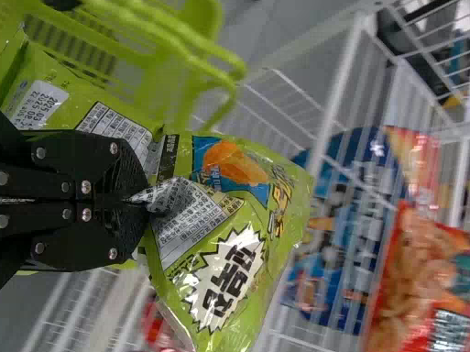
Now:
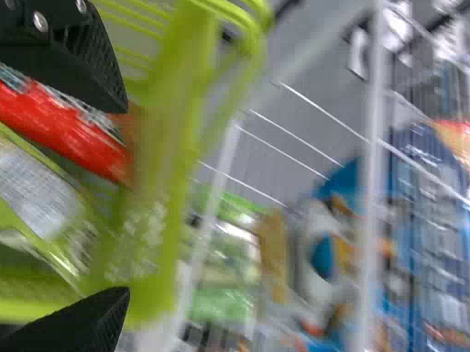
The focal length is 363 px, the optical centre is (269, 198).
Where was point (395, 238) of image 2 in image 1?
[335, 220]
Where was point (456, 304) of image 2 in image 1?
[366, 273]
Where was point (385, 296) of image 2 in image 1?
[318, 262]
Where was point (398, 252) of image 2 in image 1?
[335, 231]
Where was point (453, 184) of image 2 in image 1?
[388, 183]
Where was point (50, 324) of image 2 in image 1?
on the gripper
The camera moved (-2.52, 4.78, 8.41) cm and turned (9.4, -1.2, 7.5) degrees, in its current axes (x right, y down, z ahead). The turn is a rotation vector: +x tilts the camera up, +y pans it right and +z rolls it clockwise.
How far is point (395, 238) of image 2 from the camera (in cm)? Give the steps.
Match in image 1: (335, 220)
Lens distortion: small
Without the rotation = (335, 220) rotated by (-9.4, 1.2, -7.5) degrees = (351, 271)
Parallax in x = 351 - 395 = -44 px
Pixels from centre = 351 - 269 = 82 px
Depth = (focal length × move right - pixels from centre × move ahead) / parallax = (363 × (-2.52) - 82 × 8.41) / (-44) = (-914.76 - 689.62) / (-44) = -1604.38 / (-44) = 36.5 cm
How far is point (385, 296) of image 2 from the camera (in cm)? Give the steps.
Match in image 1: (318, 262)
Lens distortion: small
Without the rotation = (318, 262) rotated by (-9.4, 1.2, -7.5) degrees = (340, 318)
Parallax in x = 340 - 385 = -45 px
Pixels from centre = 340 - 269 = 71 px
Depth = (focal length × move right - pixels from centre × move ahead) / parallax = (363 × (-2.52) - 71 × 8.41) / (-45) = (-914.76 - 597.11) / (-45) = -1511.87 / (-45) = 33.6 cm
